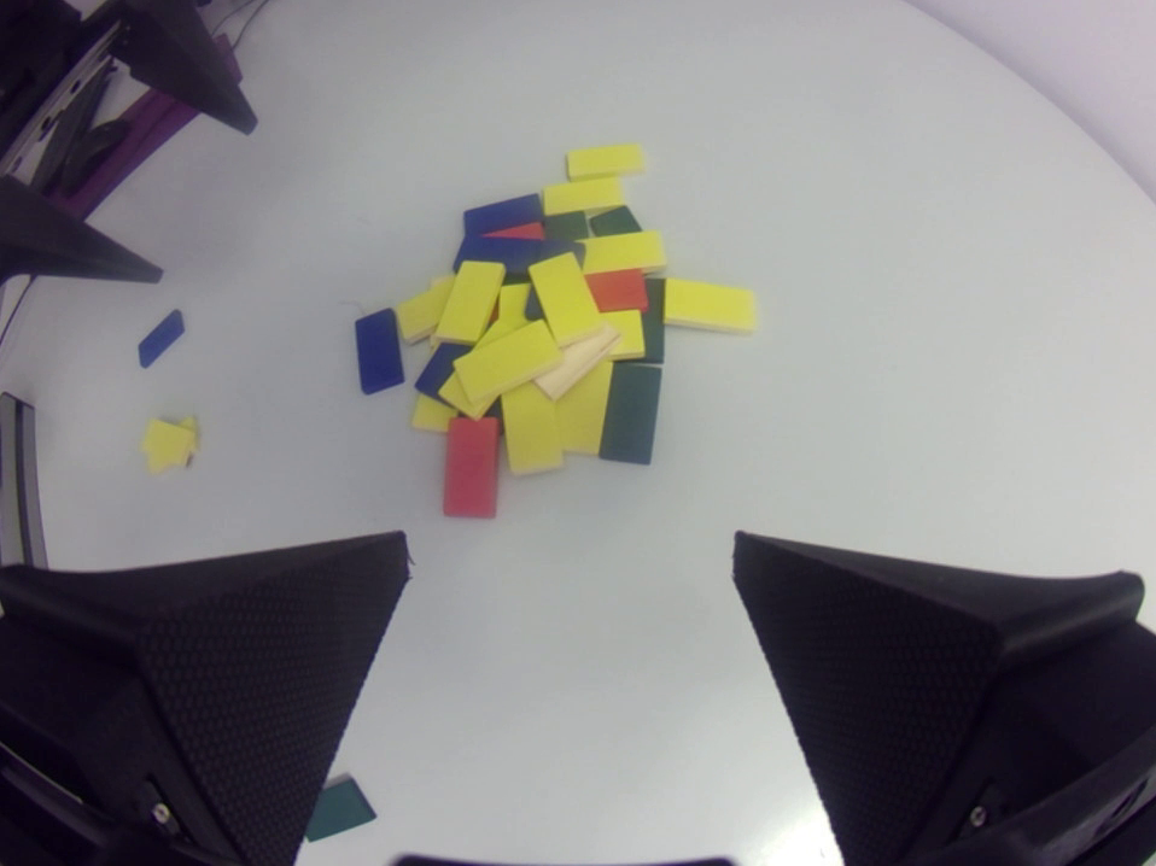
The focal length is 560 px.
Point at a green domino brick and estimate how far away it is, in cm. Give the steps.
Location: (638, 379)
Endpoints: (624, 461), (637, 364)
Size in the image = √((637 − 624)² + (461 − 364)²) = 98 px
Physical size ≈ 4.3 cm
Distance = focal length × physical size ÷ size in the image = 560 × 4.3 ÷ 98 = 24.6 cm
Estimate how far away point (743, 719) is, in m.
0.18
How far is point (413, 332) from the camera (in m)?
0.25
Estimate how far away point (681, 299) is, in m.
0.24
